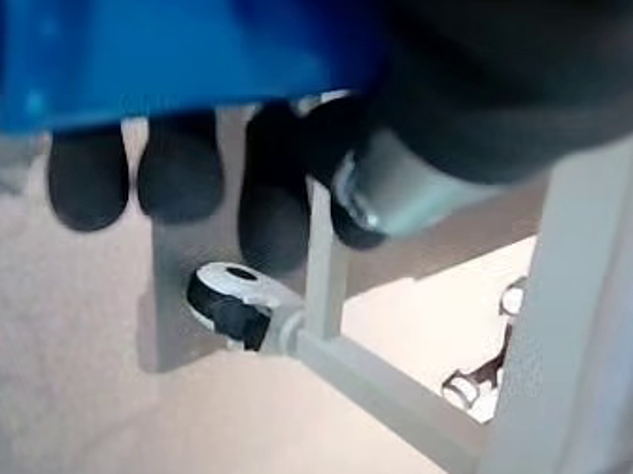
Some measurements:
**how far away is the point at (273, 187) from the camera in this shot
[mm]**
123 millimetres

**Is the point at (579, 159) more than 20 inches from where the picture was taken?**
No

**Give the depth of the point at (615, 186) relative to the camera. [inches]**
9.8 inches

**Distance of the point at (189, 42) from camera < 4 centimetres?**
No

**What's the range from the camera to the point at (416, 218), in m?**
0.102 metres

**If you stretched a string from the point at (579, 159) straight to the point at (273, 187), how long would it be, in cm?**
18.2 centimetres

